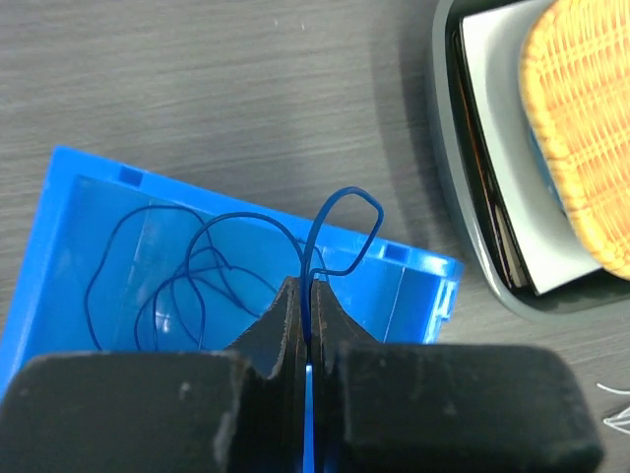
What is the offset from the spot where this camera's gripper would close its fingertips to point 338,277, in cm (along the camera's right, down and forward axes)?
(2.1, 1.2, 15.2)

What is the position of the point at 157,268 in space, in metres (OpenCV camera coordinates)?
(-0.118, 0.022, 0.286)

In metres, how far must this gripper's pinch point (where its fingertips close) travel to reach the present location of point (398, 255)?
0.065

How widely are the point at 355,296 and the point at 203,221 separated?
0.130 m

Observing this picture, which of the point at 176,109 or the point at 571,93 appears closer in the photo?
the point at 571,93

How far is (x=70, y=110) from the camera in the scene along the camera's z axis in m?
0.281

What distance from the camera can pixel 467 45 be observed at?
271 mm

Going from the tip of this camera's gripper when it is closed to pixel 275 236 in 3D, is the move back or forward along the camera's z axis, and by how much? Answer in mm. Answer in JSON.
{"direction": "forward", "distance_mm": 145}

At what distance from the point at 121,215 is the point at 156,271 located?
6.1cm

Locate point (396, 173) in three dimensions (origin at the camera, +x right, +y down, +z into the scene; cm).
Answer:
(6.4, -5.1, 30.8)

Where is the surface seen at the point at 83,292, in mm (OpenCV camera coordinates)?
(-130, 30, 214)

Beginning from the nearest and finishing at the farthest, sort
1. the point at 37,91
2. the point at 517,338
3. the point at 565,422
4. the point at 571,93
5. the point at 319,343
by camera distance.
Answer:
the point at 565,422
the point at 319,343
the point at 571,93
the point at 37,91
the point at 517,338

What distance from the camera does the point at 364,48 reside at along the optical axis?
30.2 centimetres

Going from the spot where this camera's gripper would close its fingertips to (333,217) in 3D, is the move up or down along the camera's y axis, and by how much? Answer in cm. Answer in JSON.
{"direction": "up", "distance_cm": 3.5}

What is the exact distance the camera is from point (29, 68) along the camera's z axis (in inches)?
10.91

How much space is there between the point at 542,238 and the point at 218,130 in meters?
0.259

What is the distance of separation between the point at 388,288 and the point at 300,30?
0.696 feet

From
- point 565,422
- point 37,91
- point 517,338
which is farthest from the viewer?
point 517,338

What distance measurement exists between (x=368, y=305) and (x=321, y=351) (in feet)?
0.762

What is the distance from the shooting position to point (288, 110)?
0.977 ft

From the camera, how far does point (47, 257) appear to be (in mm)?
178

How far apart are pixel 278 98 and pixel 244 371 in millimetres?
287

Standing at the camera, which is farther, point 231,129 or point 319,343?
point 231,129

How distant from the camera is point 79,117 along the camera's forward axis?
0.282 meters

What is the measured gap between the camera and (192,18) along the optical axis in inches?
11.35

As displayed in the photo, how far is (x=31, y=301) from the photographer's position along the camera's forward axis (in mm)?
177
